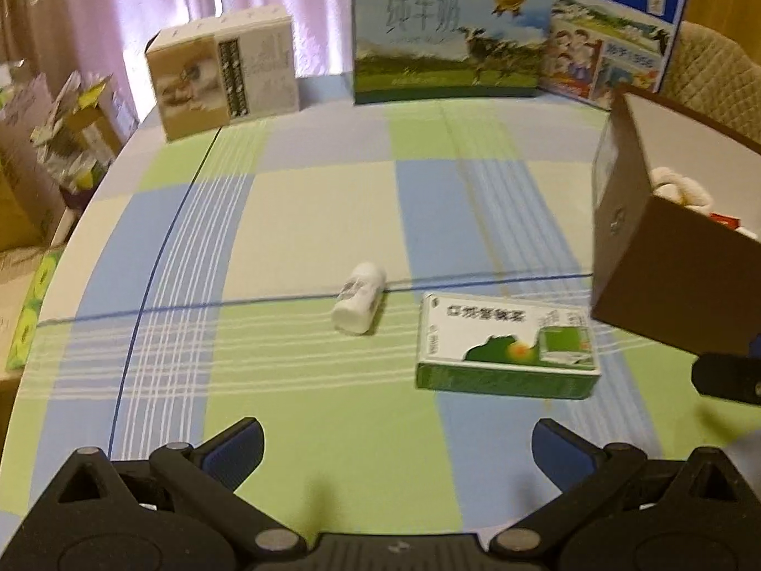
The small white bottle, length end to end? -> around 0.054 m
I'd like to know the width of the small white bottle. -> around 0.027 m
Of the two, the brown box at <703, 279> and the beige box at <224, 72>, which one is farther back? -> the beige box
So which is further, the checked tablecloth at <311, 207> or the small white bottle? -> the checked tablecloth
